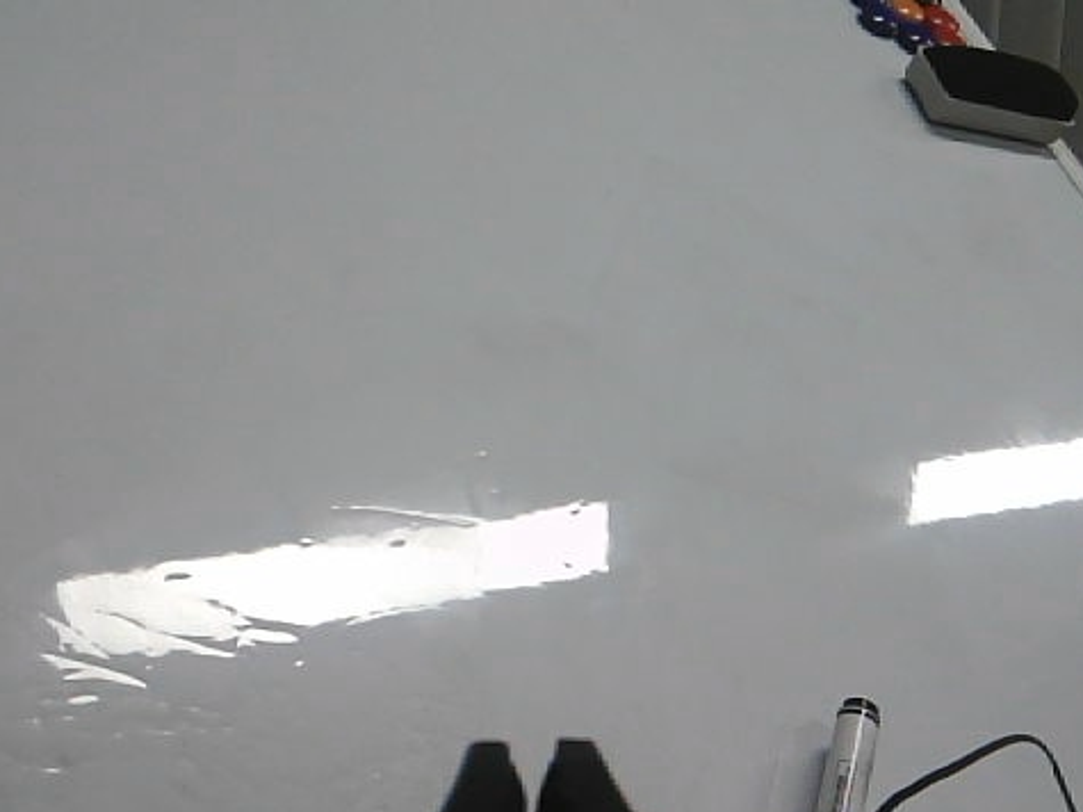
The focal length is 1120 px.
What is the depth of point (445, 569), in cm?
40.9
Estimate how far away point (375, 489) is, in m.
0.417
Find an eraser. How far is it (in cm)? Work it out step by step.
Position in the image: (992, 85)
Edges: (904, 75), (1078, 111)
Span in pixels = √((1078 − 904)² + (111 − 75)²) = 178 px
Physical span ≈ 12.1 cm
Depth = focal length × physical span / span in pixels = 1120 × 12.1 / 178 = 76.1 cm
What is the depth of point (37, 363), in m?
0.396
